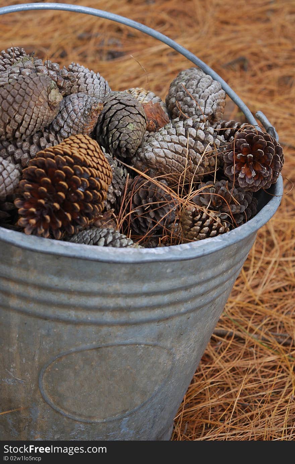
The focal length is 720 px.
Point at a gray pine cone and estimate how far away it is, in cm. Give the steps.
Position in the image: (177, 152)
Endpoints: (132, 161), (223, 141)
Span in pixels = sqrt((223 - 132)**2 + (161 - 141)**2) = 93 px
True span ~ 9.2 cm
Depth = focal length * true span / span in pixels = 720 * 9.2 / 93 = 71.2 cm
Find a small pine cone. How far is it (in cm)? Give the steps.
Position in the image: (63, 188)
Endpoints: (28, 233), (97, 144)
Span in pixels = sqrt((97 - 28)**2 + (233 - 144)**2) = 113 px
True span ~ 9.5 cm
Depth = focal length * true span / span in pixels = 720 * 9.5 / 113 = 60.5 cm
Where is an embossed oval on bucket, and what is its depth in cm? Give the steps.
Position in the image: (105, 380)
Endpoints: (41, 392), (172, 366)
Span in pixels = sqrt((172 - 41)**2 + (392 - 366)**2) = 134 px
True span ~ 12.3 cm
Depth = focal length * true span / span in pixels = 720 * 12.3 / 134 = 66.1 cm
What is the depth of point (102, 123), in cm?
72.6
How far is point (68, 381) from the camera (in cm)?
66.0
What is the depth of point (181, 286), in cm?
62.1
